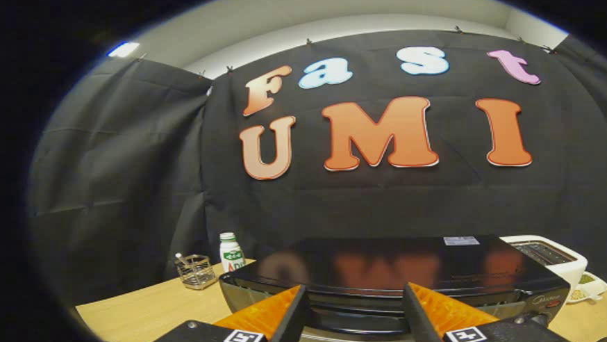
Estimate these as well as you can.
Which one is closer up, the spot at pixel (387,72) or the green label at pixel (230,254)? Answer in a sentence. It looks like the green label at pixel (230,254) is nearer.
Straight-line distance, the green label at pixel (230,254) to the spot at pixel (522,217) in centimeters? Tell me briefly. Best guess: 92.3 cm.
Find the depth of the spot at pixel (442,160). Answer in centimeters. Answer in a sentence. It's 64.5 cm away.
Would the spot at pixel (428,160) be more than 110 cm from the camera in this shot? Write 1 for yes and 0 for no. 0
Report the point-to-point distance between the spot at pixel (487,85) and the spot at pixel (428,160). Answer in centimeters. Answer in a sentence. The distance is about 42.6 cm.
